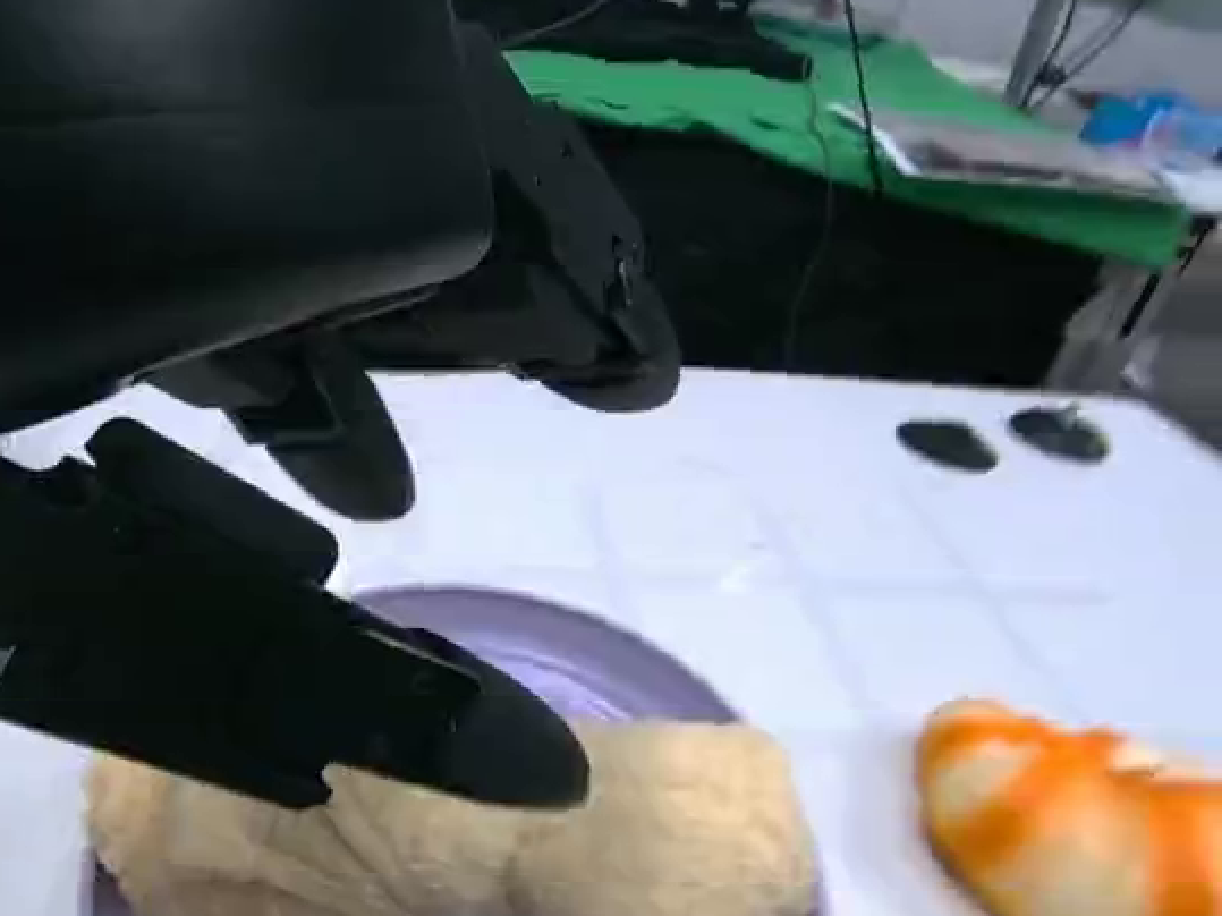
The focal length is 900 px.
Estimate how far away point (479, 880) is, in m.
0.209
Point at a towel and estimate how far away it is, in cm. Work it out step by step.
Pixel: (452, 860)
Opposite edges: (96, 852), (812, 852)
Span in the image = 812 − 96 = 716 px
True span ≈ 17.7 cm
Distance = focal length × true span / span in the image = 900 × 17.7 / 716 = 22.2 cm
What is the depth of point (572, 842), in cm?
21.3
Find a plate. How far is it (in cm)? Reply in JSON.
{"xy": [656, 674], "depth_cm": 30.6}
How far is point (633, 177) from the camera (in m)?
0.773
